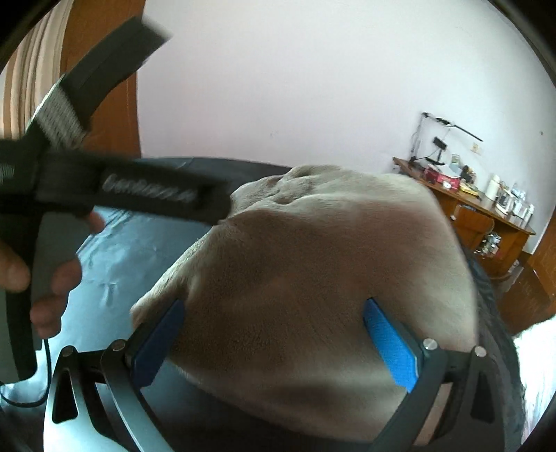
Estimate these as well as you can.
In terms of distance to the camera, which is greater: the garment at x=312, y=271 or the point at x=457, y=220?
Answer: The point at x=457, y=220.
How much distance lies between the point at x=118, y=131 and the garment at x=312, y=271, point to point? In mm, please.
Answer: 1972 mm.
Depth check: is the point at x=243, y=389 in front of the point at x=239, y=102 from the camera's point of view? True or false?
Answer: True.
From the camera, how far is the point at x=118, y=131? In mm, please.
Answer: 1263 mm.
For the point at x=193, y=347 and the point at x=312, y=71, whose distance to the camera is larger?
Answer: The point at x=312, y=71.
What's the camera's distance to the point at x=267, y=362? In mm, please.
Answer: 107 mm.
